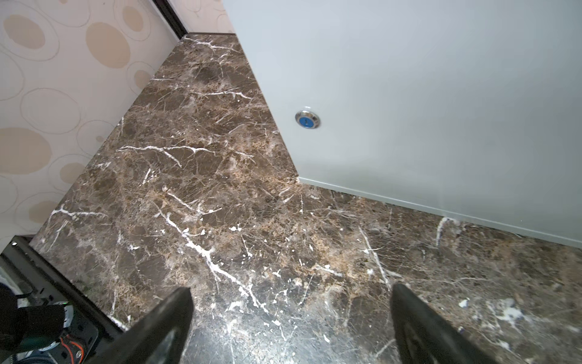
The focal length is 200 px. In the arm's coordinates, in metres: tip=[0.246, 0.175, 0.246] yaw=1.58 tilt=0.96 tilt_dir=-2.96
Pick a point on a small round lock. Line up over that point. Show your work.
Small round lock: at (308, 120)
Spot straight below the gripper: (329, 291)
Error right in the image ≈ 0.007 m, ignoring height (the point only appears left of the landing spot because of the viewpoint)
Error up in the image ≈ 0.145 m
Image right, in the arm's axes = (cos(yaw), sin(yaw)) = (cos(1.58), sin(1.58)) = (-0.009, 1.000)
Image up, in the arm's axes = (-sin(yaw), cos(yaw)) = (-1.000, -0.009)
Move = error right × image right + error up × image up = 0.007 × (-0.009, 1.000) + 0.145 × (-1.000, -0.009) = (-0.145, 0.006) m
Goal = tip + move = (0.246, 0.175) + (-0.145, 0.006) = (0.101, 0.181) m
Distance to move = √((-0.145)² + 0.006²) = 0.145 m
Lined up already (within 0.02 m)? 0.145 ≥ 0.02, so no
